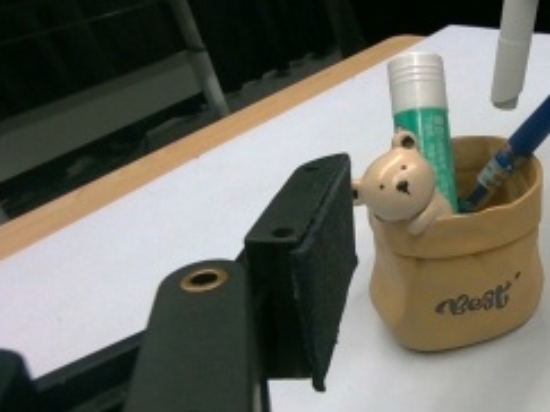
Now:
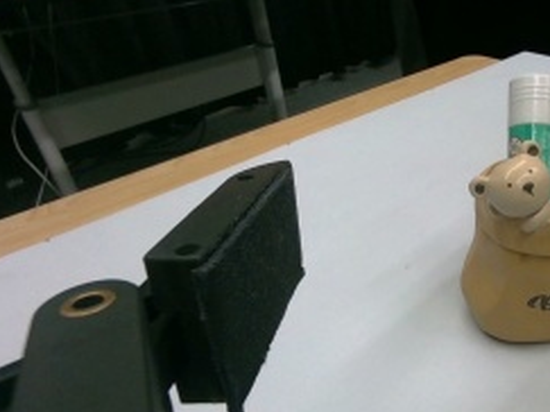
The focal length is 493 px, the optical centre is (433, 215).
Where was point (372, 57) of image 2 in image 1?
[316, 48]
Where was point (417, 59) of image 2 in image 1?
[356, 45]
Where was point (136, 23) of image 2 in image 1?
[54, 42]
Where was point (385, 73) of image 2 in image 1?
[331, 63]
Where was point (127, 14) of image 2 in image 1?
[42, 34]
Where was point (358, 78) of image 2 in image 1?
[303, 71]
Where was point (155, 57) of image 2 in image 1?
[81, 76]
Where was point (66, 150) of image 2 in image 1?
out of view
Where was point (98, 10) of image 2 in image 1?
[7, 32]
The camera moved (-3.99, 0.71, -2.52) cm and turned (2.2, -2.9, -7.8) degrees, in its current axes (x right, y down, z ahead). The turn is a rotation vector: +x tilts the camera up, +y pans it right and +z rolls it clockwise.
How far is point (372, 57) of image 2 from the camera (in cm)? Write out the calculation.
Match in image 1: (316, 48)
Lens distortion: small
Corrected for the turn = (316, 48) rotated by (-2.2, 2.9, 7.8) degrees = (365, 58)
Disparity in x = 365 - 372 = -7 px, too small to triangulate
Depth by eye ≈ 269.5 cm
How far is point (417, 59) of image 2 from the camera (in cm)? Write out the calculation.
Match in image 1: (356, 45)
Lens distortion: small
Corrected for the turn = (356, 45) rotated by (-2.2, 2.9, 7.8) degrees = (404, 60)
Disparity in x = 404 - 417 = -13 px
Pixels from centre = 404 - 433 = -29 px
Depth = (focal length * move right - pixels from centre * move ahead) / disparity = (493 * (-3.99) - (-29) * (-2.52)) / (-13) = (-1967.07 - 73.08) / (-13) = -2040.15 / (-13) = 156.9 cm
